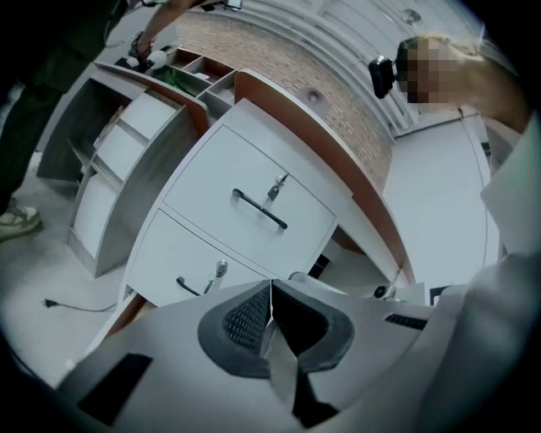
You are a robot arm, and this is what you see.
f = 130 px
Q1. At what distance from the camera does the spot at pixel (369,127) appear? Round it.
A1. 42 inches

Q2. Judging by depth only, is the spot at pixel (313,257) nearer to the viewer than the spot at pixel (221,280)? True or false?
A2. False

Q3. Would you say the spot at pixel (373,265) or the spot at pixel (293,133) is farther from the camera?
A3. The spot at pixel (373,265)

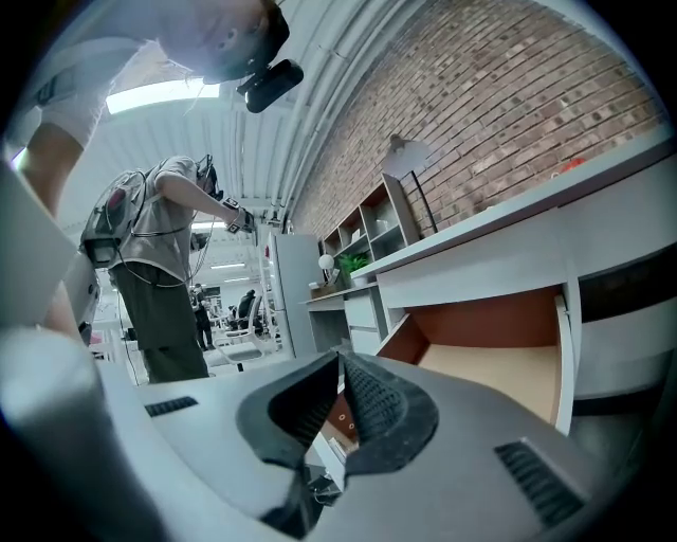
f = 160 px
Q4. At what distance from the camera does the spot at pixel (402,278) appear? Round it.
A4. 12 inches

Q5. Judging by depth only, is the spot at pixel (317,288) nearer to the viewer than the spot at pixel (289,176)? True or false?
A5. True

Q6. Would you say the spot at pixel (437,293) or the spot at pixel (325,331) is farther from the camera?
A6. The spot at pixel (325,331)

